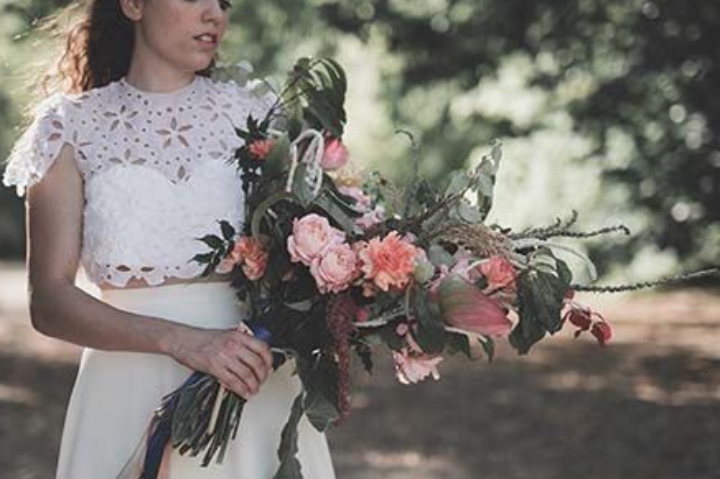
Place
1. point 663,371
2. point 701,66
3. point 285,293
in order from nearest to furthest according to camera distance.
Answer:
point 285,293, point 701,66, point 663,371

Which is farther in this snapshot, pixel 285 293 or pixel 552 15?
pixel 552 15

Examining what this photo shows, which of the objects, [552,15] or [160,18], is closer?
[160,18]

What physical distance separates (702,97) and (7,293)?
457 inches

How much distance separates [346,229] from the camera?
2698 mm

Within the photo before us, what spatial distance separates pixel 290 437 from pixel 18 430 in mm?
6321

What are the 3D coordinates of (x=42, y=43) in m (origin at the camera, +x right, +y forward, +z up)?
(-0.92, 3.61, 0.57)

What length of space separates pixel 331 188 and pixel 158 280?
0.46 metres

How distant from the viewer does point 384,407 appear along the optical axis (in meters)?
9.25

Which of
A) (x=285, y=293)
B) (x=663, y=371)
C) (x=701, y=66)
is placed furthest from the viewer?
(x=663, y=371)

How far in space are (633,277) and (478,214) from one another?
9.61 meters

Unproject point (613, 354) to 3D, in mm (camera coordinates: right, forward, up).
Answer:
(2291, 11228, -1041)

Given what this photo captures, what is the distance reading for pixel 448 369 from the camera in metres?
10.9

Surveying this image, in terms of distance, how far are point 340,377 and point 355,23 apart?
24.2ft

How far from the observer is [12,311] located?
15168mm

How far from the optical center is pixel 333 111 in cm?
289

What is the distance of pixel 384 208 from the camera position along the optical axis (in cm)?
284

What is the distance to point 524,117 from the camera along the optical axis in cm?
1244

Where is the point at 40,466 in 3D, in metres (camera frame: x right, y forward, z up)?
(-1.93, 7.53, -1.37)

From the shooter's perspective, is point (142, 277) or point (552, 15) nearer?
point (142, 277)

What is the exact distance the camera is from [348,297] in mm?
2631

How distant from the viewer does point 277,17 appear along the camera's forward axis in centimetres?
1394

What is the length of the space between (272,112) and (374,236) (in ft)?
1.52
